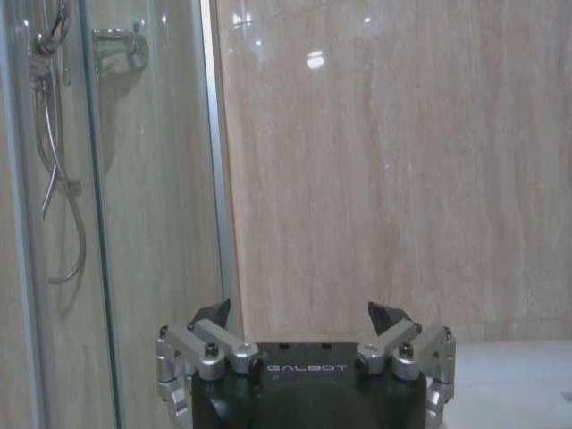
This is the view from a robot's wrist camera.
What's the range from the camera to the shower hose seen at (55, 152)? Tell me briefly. Close to 337 millimeters.
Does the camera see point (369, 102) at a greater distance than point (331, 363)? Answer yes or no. yes
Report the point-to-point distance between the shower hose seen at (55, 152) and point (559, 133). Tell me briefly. Just about 897 millimeters.
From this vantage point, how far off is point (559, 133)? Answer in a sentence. Its depth is about 616 millimeters.
